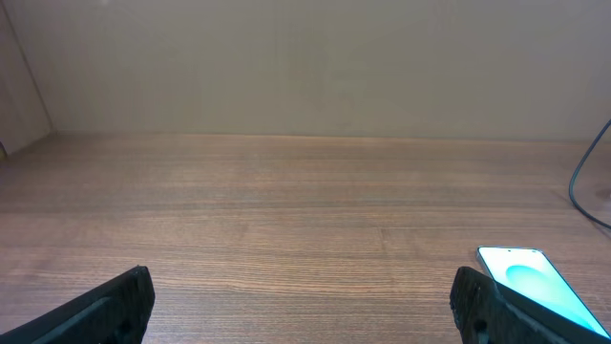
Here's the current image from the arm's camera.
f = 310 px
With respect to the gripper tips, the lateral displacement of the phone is 223 mm right.
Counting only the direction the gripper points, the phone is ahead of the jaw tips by 172 mm.
